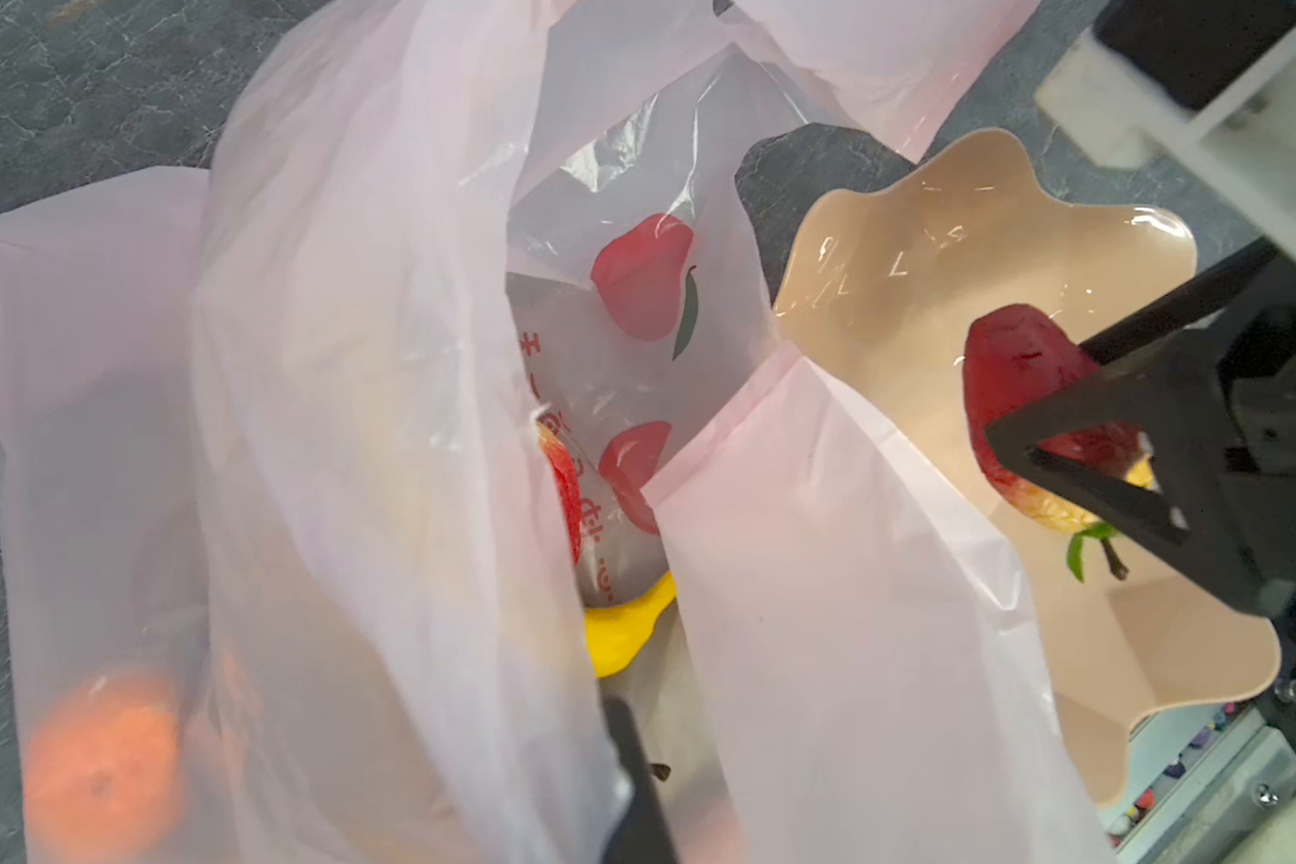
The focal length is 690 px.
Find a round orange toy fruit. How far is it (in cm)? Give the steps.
Location: (99, 766)
Endpoints: (24, 774), (178, 767)
Size in the image = sqrt((178 - 24)^2 + (774 - 767)^2) = 154 px
Physical size ≈ 5.6 cm
Depth = focal length * physical size / size in the image = 690 * 5.6 / 154 = 25.1 cm
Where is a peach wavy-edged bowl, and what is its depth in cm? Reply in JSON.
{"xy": [918, 254], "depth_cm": 33.3}
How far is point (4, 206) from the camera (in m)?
0.297
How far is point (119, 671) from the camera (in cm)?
27.1
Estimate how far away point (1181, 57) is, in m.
0.149
